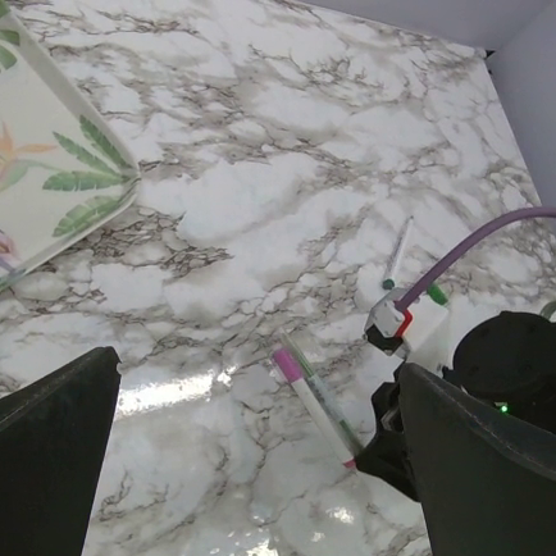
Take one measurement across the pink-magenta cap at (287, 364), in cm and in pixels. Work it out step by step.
Physical size ~ 3.2 cm
Endpoints: (277, 349), (297, 379)
Size in pixels = sqrt((297 - 277)**2 + (379 - 349)**2) = 36 px
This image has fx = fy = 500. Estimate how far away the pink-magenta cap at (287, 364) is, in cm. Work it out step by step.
Depth = focal length * physical size / size in pixels = 500 * 3.2 / 36 = 44.4 cm
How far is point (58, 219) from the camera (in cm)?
38.7
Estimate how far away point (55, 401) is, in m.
0.111
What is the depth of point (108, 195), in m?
0.414
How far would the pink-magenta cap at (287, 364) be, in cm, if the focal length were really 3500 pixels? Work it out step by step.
Depth = focal length * physical size / size in pixels = 3500 * 3.2 / 36 = 311.1 cm
